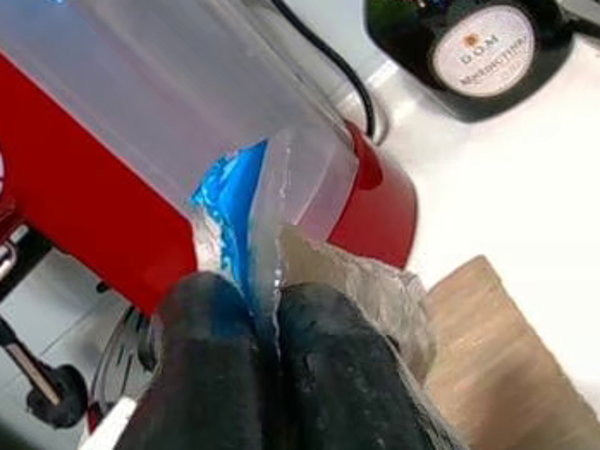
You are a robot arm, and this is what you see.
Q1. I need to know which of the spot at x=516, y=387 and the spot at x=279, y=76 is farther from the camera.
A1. The spot at x=279, y=76

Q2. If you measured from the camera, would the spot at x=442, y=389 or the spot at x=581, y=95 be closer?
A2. The spot at x=442, y=389

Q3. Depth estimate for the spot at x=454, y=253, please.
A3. ~38.3 centimeters

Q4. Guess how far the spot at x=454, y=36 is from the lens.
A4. ~41.5 centimeters

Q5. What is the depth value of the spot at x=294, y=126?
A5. ~38.4 centimeters

